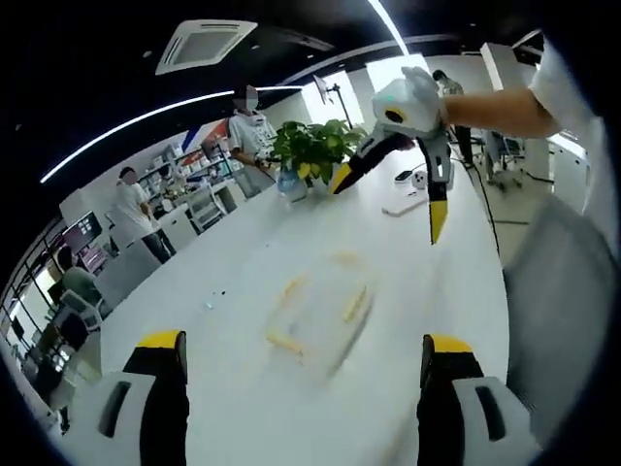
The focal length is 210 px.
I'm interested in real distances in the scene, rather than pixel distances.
Between pixel 441,362 and pixel 233,317, the distance is 412 millimetres.
Between pixel 315,80 and pixel 434,241, the distance is 2220 millimetres.
Between pixel 212,337 and pixel 170,116, the distance is 6020 millimetres.
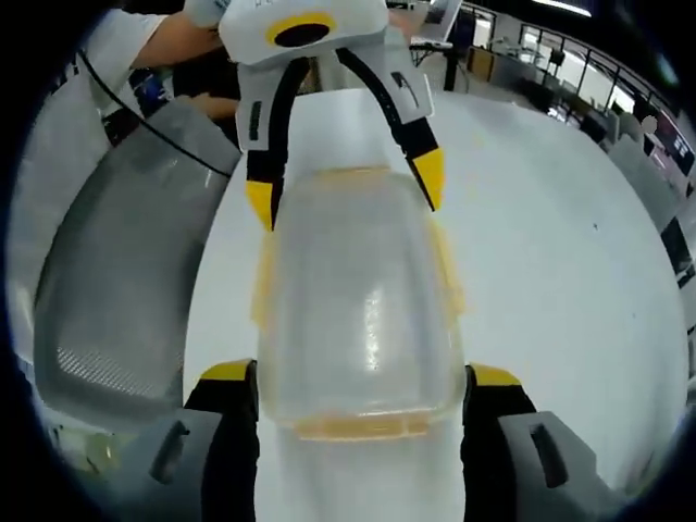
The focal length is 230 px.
Between pixel 166,300 and pixel 308,257, the distance is 202 millimetres.
Between pixel 269,394 and pixel 544,332, the distance is 246 millimetres.
Between pixel 404,101 and pixel 211,258, the distance is 249 millimetres.
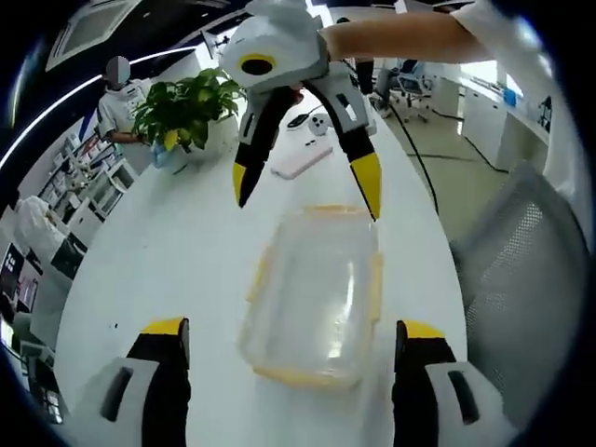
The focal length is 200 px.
Between pixel 175,122 and pixel 362,112, the distance is 527 millimetres.
Between pixel 180,154 and pixel 365,101, the distance is 684 millimetres.
Between pixel 197,381 and pixel 209,280, the distance is 158 millimetres.
